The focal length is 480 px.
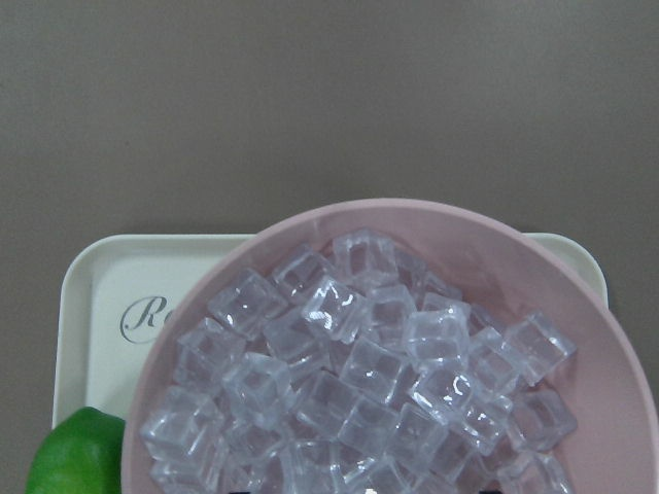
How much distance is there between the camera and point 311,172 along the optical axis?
0.275 m

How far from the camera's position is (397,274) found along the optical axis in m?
0.206

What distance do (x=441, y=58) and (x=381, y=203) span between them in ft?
0.418

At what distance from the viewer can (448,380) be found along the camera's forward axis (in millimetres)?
198

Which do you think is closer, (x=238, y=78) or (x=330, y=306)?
(x=330, y=306)

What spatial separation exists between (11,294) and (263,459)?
0.590ft

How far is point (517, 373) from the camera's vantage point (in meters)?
0.199

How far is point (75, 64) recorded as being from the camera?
11.08 inches

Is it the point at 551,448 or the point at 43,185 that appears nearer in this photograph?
the point at 551,448

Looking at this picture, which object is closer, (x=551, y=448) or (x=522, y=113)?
(x=551, y=448)

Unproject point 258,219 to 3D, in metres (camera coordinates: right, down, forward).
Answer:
(-0.040, -0.017, 0.272)

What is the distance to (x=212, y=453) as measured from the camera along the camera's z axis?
0.192m

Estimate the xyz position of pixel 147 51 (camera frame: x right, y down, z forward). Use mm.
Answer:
(-107, -117, 282)

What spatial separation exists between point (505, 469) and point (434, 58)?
8.68 inches

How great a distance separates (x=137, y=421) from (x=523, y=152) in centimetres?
23.9

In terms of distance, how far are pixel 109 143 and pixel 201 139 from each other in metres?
0.053

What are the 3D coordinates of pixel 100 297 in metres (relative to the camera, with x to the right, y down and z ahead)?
(-0.128, 0.027, 0.267)

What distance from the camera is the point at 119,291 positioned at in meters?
0.267

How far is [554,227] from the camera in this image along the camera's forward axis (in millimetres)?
270

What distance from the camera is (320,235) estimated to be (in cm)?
20.2

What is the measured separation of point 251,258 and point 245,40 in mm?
154
